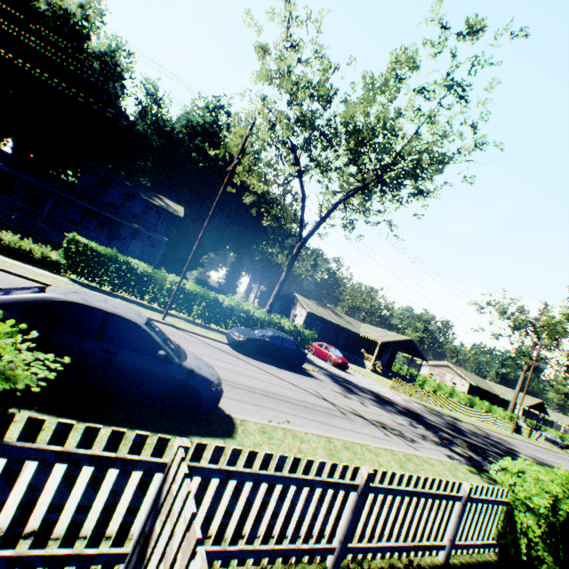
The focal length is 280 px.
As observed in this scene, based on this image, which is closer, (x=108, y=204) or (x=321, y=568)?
(x=321, y=568)

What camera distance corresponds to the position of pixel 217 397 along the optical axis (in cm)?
592

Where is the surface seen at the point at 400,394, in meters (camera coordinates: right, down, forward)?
(10.76, 10.18, 26.38)

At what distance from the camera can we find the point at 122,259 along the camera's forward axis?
1631cm

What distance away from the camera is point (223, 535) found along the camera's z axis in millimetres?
2943

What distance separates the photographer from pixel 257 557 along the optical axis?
10.2 feet

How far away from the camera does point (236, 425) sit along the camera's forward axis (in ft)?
20.4

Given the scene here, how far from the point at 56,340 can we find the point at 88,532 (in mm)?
2935

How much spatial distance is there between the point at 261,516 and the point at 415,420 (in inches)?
645

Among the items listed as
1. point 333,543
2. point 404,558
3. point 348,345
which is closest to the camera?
point 333,543

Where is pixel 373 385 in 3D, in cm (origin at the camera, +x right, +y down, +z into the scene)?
(792, 894, 2520)

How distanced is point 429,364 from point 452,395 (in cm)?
1776

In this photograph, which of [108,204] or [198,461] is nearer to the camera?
[198,461]

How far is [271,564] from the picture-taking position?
3.28 meters

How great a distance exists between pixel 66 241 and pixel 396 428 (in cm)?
1898

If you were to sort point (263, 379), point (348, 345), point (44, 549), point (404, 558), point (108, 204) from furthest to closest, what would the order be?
point (348, 345)
point (108, 204)
point (263, 379)
point (404, 558)
point (44, 549)

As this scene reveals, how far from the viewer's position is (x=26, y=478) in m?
3.00

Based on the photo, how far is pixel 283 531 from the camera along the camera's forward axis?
129 inches

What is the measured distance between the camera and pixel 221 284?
78125 millimetres

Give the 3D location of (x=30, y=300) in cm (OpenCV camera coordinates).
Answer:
(-404, 25, 453)

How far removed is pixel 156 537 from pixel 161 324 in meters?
12.5

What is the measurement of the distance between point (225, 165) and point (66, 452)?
5782 cm
